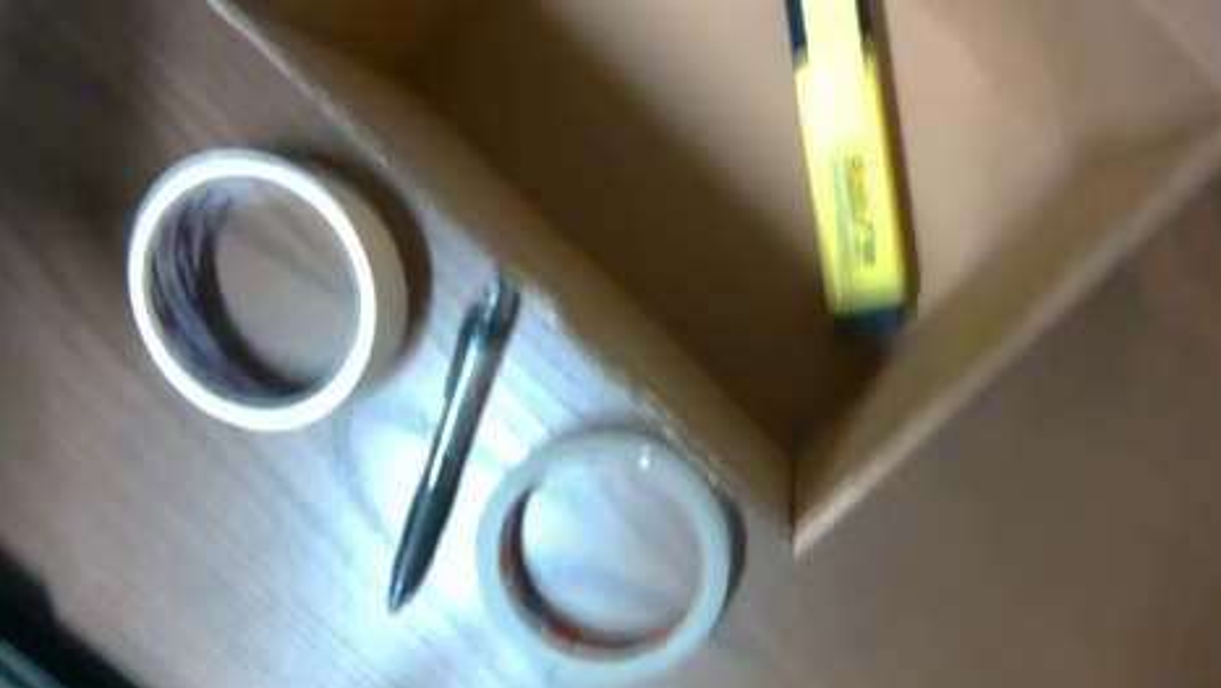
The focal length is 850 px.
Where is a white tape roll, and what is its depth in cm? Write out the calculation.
Pixel: (252, 401)
Edges: (266, 155), (266, 430)
Apparent span = 430 - 155 = 275 px
Real span ≈ 9.2 cm
Distance = focal length × real span / apparent span = 850 × 9.2 / 275 = 28.4 cm
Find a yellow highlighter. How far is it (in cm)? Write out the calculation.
Pixel: (840, 74)
Edges: (808, 173), (891, 162)
Apparent span = √((891 - 808)² + (173 - 162)²) = 84 px
Real span ≈ 2.5 cm
Distance = focal length × real span / apparent span = 850 × 2.5 / 84 = 25.3 cm
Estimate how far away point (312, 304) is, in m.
0.31
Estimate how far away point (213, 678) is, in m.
0.36
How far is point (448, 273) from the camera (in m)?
0.30
